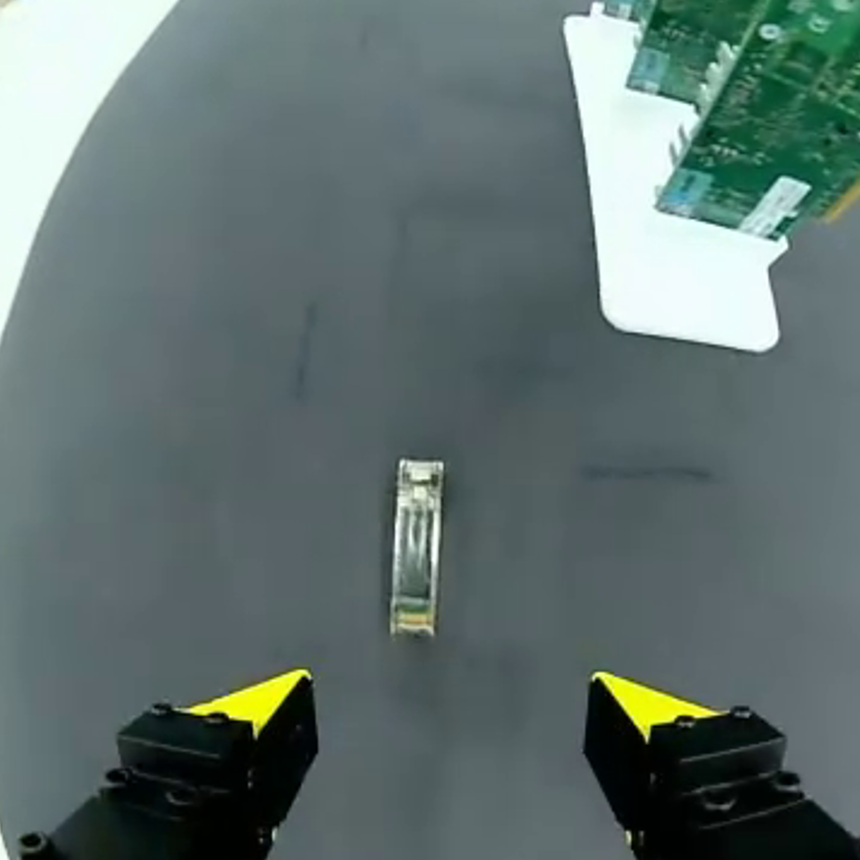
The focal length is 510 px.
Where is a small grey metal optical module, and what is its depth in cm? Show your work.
Pixel: (417, 545)
Endpoints: (412, 635), (420, 462)
Apparent size = √((420 − 412)² + (635 − 462)²) = 173 px
Physical size ≈ 5.7 cm
Distance from the camera = focal length × physical size ÷ apparent size = 510 × 5.7 ÷ 173 = 16.8 cm
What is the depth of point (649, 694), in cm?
10.0
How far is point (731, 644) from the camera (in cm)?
16.7
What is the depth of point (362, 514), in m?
0.169
